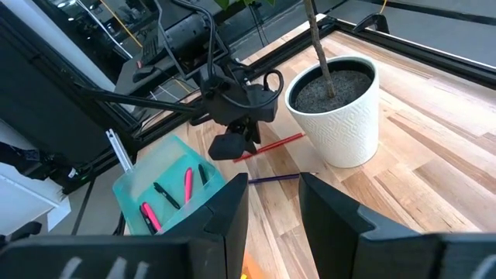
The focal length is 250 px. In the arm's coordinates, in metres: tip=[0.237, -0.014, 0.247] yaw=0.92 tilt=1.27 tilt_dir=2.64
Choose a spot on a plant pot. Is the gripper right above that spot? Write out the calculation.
Plant pot: at (342, 130)
Spot straight below the gripper: below the image
Error right in the image ~ 0.044 m
Error up in the image ~ 0.195 m
Image right, in the arm's axes = (cos(yaw), sin(yaw)) = (cos(0.92), sin(0.92)) = (0.606, 0.796)
Image up, in the arm's axes = (-sin(yaw), cos(yaw)) = (-0.796, 0.606)
Move = error right * image right + error up * image up = 0.044 * (0.606, 0.796) + 0.195 * (-0.796, 0.606) = (-0.129, 0.153) m
New position = tip + move = (0.237, -0.014) + (-0.129, 0.153) = (0.108, 0.139) m
Distance to move = sqrt((-0.129)**2 + 0.153**2) = 0.200 m
Lined up (within 0.02 m)? 0.200 >= 0.02, so no
